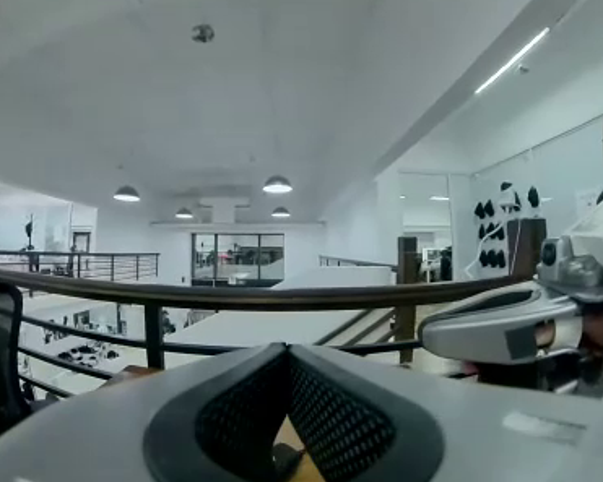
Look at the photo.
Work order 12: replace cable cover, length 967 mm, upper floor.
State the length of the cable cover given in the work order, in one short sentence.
The cable cover's length is 967 mm.
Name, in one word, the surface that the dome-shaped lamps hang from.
Ceiling
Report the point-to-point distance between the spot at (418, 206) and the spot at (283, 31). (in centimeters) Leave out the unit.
306
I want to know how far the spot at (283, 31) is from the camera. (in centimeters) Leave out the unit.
210
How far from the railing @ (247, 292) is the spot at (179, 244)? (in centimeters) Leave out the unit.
550
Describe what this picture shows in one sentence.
A wide-angle view from an upper level looks past a gripper and over a railing into a bright, white-walled indoor space with hanging lamps and a large window at the far end.
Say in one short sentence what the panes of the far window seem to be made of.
They seem to be made of glass.
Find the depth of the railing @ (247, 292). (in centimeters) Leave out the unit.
81
